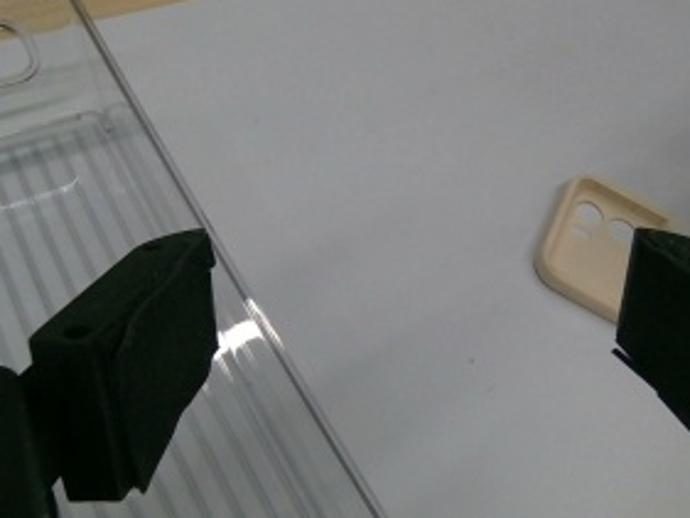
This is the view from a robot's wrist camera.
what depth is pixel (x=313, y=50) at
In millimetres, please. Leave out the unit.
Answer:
337
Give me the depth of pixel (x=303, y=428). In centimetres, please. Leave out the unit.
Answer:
21.8
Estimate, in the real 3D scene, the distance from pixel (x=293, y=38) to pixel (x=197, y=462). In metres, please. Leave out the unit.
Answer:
0.257
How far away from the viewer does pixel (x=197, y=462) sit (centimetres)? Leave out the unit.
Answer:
20.5
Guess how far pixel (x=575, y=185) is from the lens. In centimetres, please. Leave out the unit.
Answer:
30.1
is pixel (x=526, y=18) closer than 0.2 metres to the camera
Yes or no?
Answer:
No
